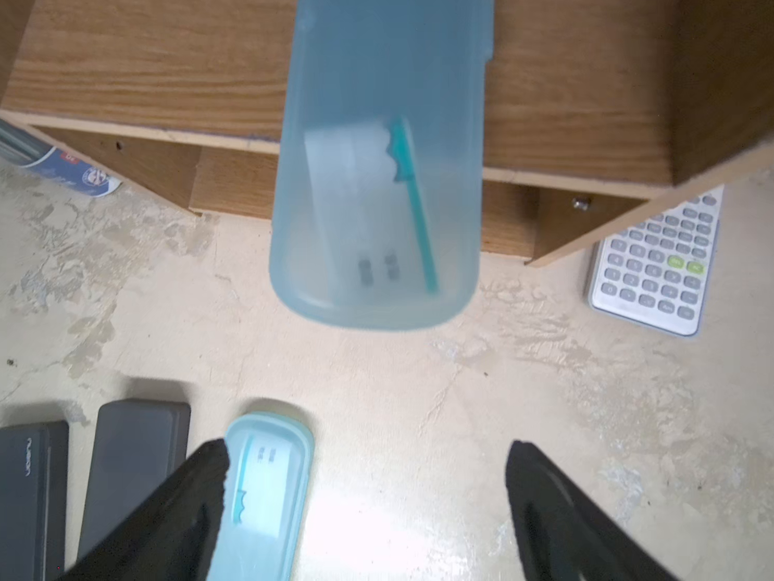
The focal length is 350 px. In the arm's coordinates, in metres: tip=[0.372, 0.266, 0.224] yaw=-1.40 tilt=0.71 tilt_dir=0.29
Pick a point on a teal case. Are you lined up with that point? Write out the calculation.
Teal case: at (271, 445)
Going straight down, the gripper lands at: (393, 393)
Offset right in the picture ≈ -0.100 m
Offset up in the picture ≈ -0.039 m
Picture right, in the arm's axes = (cos(yaw), sin(yaw)) = (cos(-1.40), sin(-1.40)) = (0.170, -0.985)
Picture up, in the arm's axes = (-sin(yaw), cos(yaw)) = (0.985, 0.170)
Move = offset right · picture right + offset up · picture up = -0.100 · (0.170, -0.985) + (-0.039) · (0.985, 0.170) = (-0.055, 0.092) m
Goal = tip + move = (0.372, 0.266) + (-0.055, 0.092) = (0.317, 0.358) m
Distance to move = √((-0.055)² + 0.092²) = 0.107 m
Lined up (within 0.02 m)? 0.107 ≥ 0.02, so no
